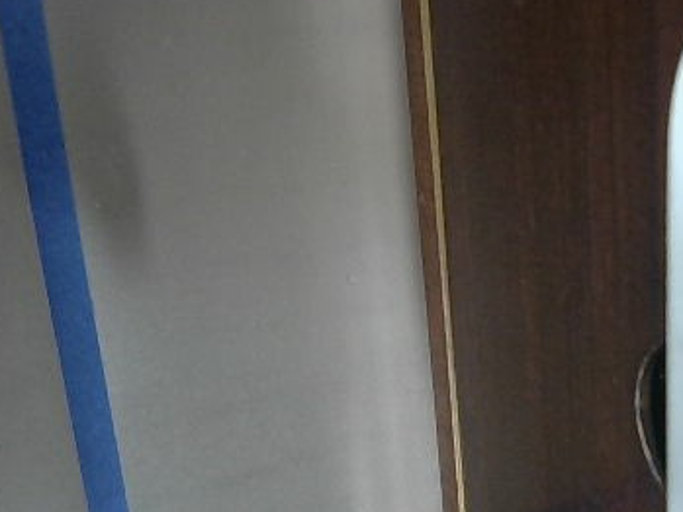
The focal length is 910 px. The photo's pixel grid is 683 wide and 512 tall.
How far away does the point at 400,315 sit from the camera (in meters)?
0.271

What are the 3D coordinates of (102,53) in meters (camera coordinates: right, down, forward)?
(-0.058, -0.049, 0.225)

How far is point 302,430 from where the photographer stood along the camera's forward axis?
266mm

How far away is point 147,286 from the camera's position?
0.240 meters

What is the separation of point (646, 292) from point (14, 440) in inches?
6.32

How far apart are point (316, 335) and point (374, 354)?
0.020 metres

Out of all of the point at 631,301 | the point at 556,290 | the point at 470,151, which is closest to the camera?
the point at 631,301

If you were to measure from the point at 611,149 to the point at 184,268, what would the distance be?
11.9 cm

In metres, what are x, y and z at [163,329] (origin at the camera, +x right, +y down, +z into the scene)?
(-0.047, 0.020, 0.244)

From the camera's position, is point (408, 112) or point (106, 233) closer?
point (106, 233)

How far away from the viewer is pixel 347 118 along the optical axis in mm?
251

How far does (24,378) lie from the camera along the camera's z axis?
0.766ft

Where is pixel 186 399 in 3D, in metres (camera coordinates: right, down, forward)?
(-0.042, 0.039, 0.251)

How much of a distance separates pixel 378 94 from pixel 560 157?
0.247 feet

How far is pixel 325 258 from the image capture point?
258mm

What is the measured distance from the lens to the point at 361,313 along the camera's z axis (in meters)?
0.265

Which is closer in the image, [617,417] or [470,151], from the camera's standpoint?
[617,417]

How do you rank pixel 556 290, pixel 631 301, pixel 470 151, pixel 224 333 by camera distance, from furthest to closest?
pixel 224 333
pixel 470 151
pixel 556 290
pixel 631 301

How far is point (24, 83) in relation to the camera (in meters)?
0.219

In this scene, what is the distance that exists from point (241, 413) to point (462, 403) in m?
0.063

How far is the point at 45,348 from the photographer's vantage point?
23.4 centimetres

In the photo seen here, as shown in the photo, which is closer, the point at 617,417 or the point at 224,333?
the point at 617,417

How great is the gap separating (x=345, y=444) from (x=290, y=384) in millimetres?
28
